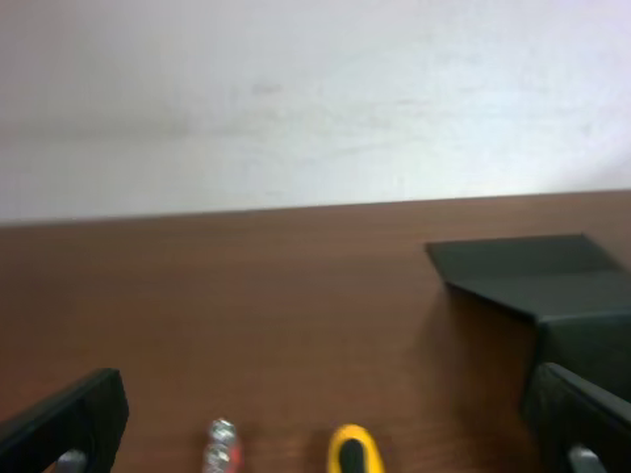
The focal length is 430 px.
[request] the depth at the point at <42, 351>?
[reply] 37.9cm
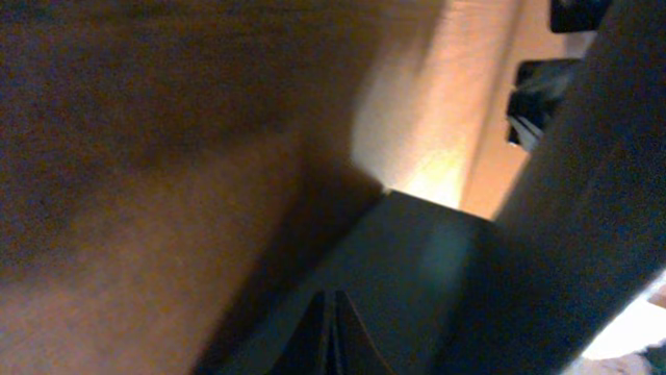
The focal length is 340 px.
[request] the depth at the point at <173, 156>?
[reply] 9.7cm
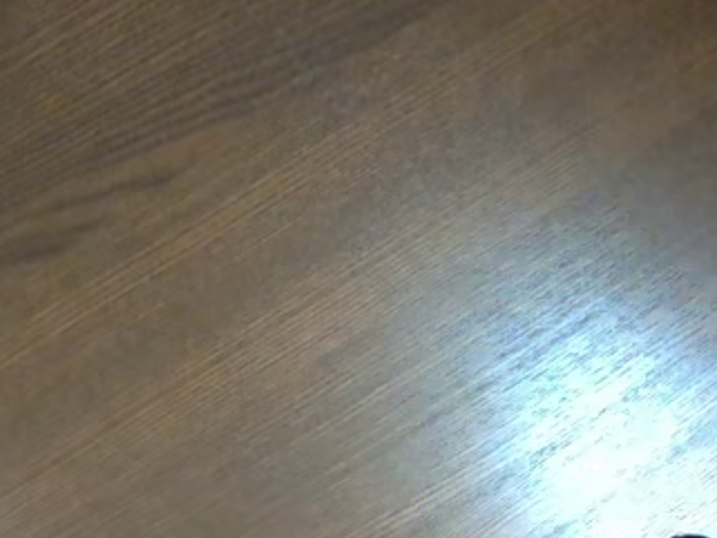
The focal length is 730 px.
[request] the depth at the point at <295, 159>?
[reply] 30.4cm
